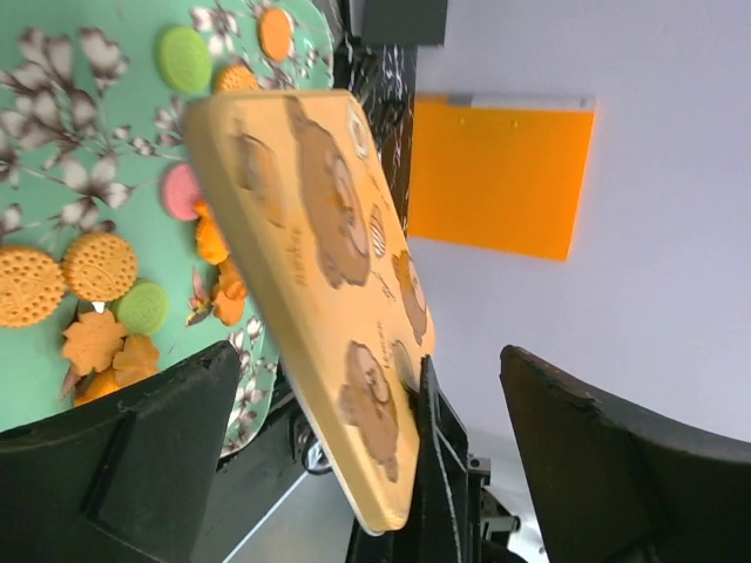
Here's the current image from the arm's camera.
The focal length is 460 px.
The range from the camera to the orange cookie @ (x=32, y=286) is 26.5 centimeters.
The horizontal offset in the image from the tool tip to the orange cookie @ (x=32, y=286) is 20.1 centimeters to the left.
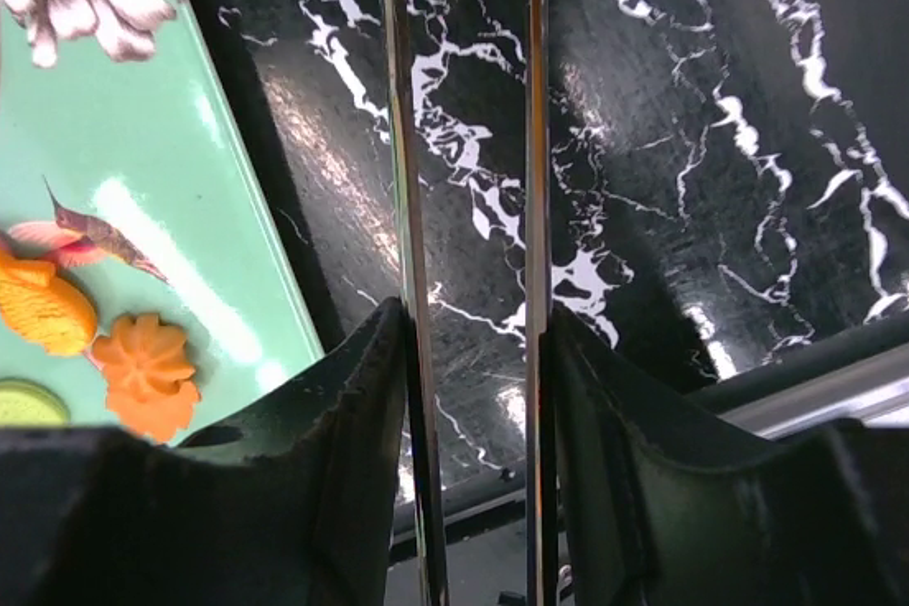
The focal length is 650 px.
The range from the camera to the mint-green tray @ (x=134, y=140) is 26.3 centimeters.
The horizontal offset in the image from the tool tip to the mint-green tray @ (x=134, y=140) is 14.2 centimeters to the left.
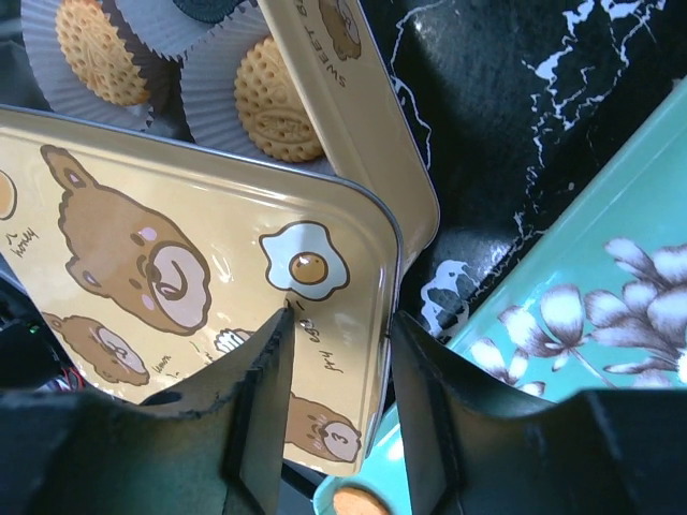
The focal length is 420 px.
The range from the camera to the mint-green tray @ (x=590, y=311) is 15.7 centimeters.
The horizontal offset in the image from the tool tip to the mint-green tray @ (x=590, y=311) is 9.3 centimeters to the right.
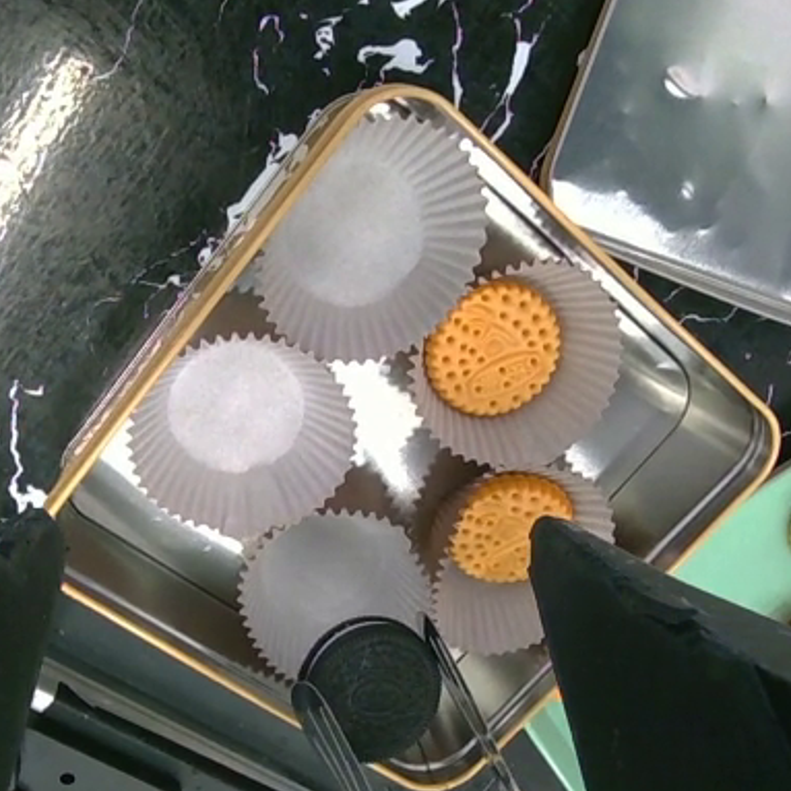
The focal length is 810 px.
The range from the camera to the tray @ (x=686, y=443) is 30.6 centimeters.
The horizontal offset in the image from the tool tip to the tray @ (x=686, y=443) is 14.4 centimeters to the right.
